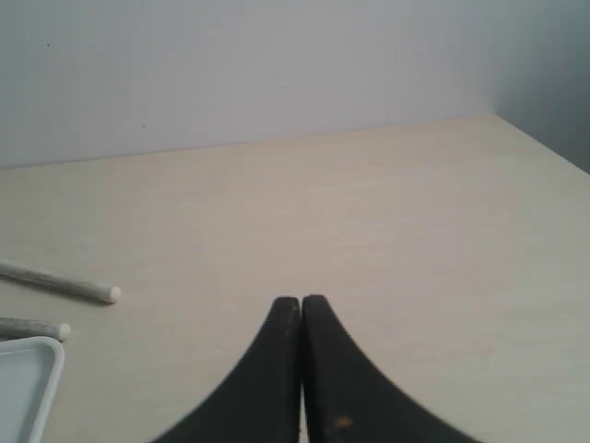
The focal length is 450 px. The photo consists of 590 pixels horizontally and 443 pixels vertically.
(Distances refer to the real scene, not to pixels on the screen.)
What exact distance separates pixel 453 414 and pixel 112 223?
0.393 metres

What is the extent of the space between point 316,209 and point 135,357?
246 mm

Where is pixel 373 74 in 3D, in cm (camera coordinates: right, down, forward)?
(11.6, -18.6, 65.9)

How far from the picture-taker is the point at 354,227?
47.6 centimetres

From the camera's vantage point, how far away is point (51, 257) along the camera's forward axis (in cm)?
46.2

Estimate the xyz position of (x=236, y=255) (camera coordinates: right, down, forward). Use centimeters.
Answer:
(-5.7, 5.1, 44.8)

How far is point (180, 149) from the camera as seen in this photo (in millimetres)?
684

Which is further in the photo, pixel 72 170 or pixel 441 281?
pixel 72 170

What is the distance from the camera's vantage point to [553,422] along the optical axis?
0.283m

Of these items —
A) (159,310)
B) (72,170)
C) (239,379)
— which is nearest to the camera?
(239,379)

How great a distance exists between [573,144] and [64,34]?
2.610ft

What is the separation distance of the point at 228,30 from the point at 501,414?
0.527m

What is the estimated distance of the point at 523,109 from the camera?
722 mm

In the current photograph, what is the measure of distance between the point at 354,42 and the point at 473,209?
0.948 ft

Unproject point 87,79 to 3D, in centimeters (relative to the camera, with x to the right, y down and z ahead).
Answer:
(-28.1, -16.8, 62.3)

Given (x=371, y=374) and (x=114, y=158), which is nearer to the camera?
(x=371, y=374)

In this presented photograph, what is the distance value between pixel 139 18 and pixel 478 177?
46.9 centimetres

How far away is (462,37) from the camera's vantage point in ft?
2.110

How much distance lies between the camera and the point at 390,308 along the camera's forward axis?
373mm

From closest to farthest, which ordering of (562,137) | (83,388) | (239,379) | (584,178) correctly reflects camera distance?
(239,379)
(83,388)
(584,178)
(562,137)

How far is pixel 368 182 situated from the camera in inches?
22.02

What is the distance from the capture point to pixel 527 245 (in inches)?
17.02
